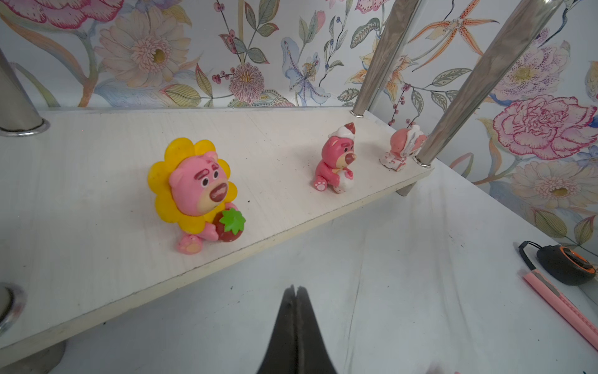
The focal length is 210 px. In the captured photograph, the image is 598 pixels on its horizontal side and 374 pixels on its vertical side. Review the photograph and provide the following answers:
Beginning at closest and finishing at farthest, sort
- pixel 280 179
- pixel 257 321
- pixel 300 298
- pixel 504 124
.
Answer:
pixel 300 298 < pixel 257 321 < pixel 280 179 < pixel 504 124

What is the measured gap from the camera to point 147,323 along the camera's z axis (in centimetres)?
16.3

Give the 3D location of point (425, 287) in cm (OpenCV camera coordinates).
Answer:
(16.0, 12.2, 26.0)

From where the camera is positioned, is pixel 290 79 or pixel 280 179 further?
pixel 290 79

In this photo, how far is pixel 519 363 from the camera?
223mm

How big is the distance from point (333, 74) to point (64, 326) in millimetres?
691

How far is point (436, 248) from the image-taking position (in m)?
0.32

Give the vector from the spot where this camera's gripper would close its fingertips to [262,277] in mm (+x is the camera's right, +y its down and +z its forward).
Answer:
(-33, 40, 118)

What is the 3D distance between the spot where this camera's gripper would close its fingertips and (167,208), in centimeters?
8.9

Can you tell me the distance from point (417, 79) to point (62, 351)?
32.84 inches

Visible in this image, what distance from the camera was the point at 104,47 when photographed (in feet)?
1.07

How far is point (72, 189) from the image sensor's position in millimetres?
152

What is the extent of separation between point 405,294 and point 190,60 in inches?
19.79

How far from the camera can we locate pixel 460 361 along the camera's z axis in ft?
0.68

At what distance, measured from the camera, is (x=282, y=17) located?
459mm

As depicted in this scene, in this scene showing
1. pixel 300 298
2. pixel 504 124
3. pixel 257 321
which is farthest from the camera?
pixel 504 124

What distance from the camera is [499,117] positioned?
0.52m

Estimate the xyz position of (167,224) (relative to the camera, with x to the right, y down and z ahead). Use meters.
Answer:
(-0.094, 0.029, 0.154)

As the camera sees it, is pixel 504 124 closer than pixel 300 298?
No

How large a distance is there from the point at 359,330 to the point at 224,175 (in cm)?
18.8

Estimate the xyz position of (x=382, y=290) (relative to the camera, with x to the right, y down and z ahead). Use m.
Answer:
(0.099, 0.116, 0.240)

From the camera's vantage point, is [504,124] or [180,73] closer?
[180,73]

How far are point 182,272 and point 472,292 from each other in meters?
0.34

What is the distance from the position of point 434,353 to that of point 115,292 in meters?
0.27

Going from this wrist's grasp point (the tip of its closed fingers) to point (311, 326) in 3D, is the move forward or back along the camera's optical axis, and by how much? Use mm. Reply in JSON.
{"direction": "back", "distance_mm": 23}

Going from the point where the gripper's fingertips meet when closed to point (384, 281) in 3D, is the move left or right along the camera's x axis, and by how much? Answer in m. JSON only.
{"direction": "right", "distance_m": 0.106}

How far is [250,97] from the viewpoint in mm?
521
